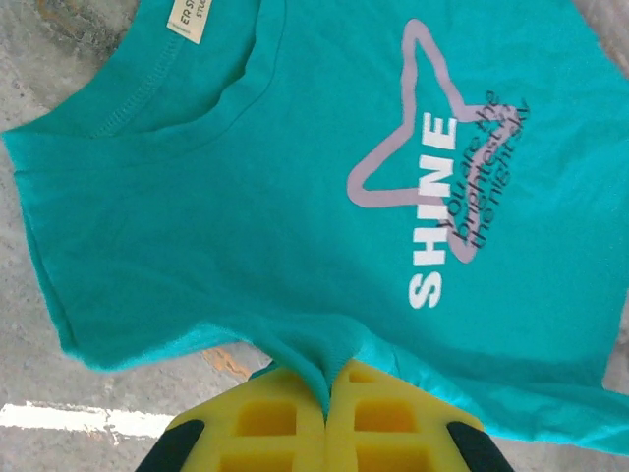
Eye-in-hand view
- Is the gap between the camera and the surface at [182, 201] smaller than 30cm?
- yes
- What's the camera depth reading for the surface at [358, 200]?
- 24.8cm
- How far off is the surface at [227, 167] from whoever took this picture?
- 20.2cm
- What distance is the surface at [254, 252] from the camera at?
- 21.4cm
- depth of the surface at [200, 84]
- 19.1cm
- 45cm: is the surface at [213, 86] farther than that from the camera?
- no
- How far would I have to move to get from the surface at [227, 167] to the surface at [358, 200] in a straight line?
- 8.7cm
